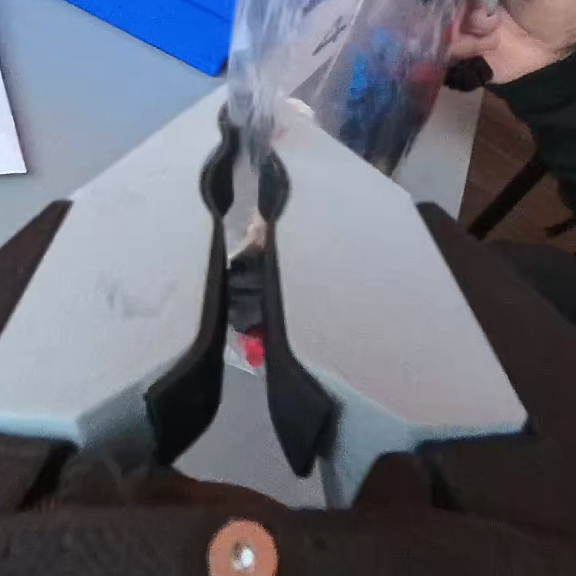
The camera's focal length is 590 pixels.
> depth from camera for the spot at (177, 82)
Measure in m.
around 0.375 m
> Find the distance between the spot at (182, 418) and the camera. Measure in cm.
around 7.8 cm
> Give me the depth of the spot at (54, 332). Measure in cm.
around 7.5 cm
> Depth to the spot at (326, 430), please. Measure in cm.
around 7.7 cm
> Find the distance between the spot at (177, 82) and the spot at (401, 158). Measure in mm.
around 230 mm
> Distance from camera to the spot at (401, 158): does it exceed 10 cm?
yep
